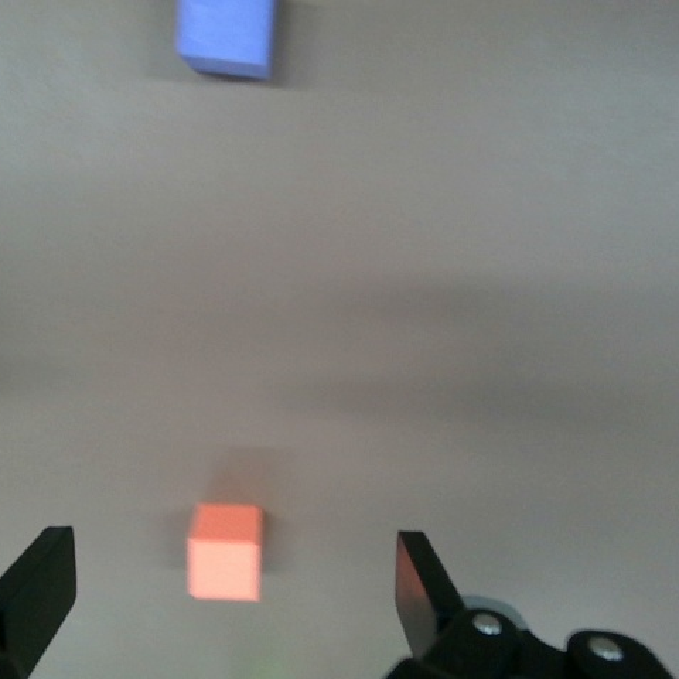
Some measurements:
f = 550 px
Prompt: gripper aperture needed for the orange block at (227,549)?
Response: 6.8 centimeters

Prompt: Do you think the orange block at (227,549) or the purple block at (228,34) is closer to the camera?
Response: the purple block

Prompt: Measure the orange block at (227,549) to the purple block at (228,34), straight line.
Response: 41.5 centimeters

